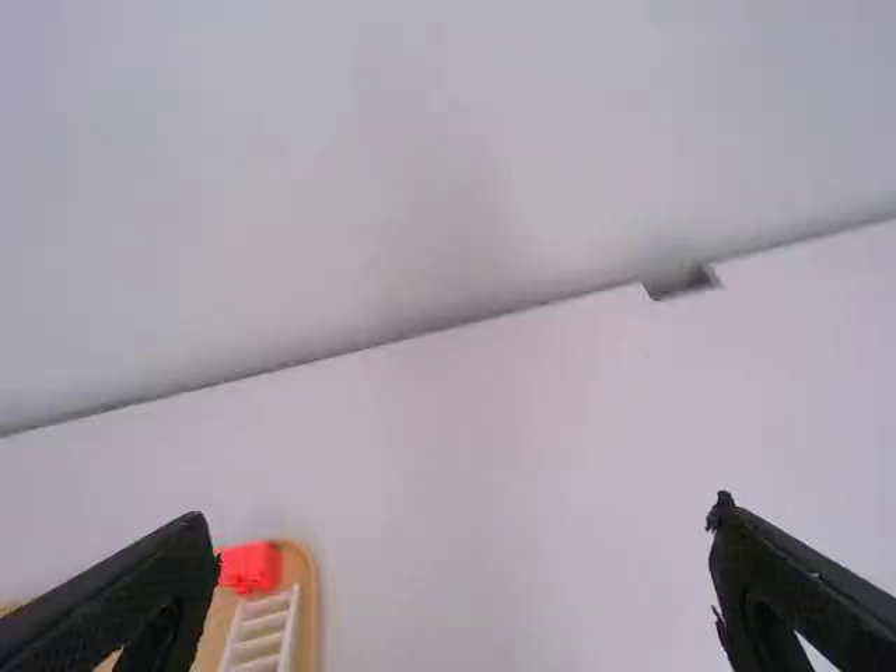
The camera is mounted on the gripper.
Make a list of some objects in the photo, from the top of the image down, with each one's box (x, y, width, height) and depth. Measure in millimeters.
1. wooden tray: [0, 540, 319, 132]; 390 mm
2. red plastic block: [218, 542, 63, 53]; 366 mm

